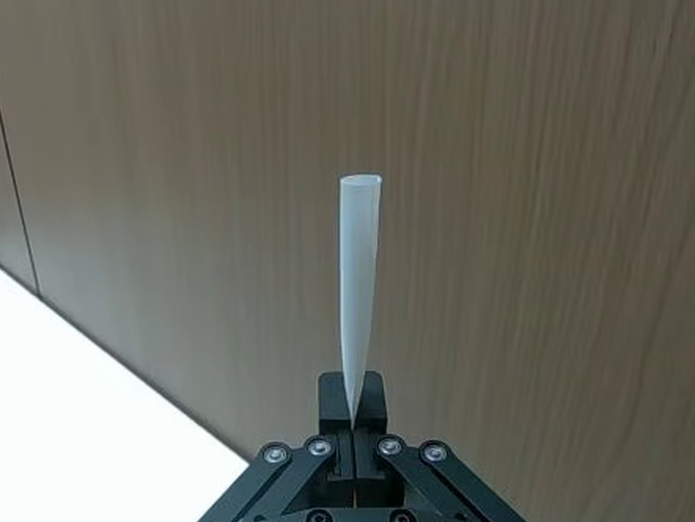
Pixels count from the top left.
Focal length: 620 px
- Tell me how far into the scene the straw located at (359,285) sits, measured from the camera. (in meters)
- About 0.139 m
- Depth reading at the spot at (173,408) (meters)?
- About 0.543 m
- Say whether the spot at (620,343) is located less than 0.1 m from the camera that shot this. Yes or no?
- No
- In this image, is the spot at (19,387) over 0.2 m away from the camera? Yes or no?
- Yes
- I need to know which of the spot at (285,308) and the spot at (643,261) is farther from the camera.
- The spot at (285,308)
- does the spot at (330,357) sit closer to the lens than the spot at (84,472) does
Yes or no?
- Yes
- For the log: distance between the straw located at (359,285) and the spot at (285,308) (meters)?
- About 0.260 m
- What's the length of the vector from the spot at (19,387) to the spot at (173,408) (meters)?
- About 0.155 m
